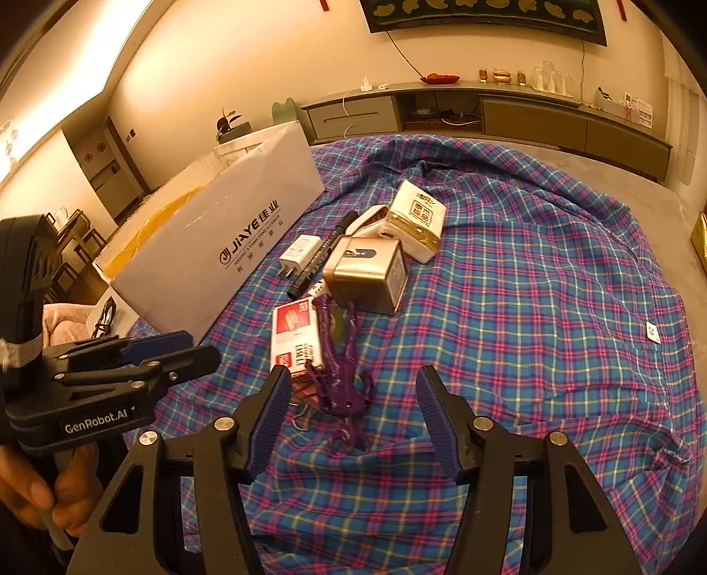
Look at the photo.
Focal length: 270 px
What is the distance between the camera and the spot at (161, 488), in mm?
46
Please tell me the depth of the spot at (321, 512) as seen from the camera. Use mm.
122
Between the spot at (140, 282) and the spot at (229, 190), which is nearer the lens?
spot at (140, 282)
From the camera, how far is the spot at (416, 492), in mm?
124
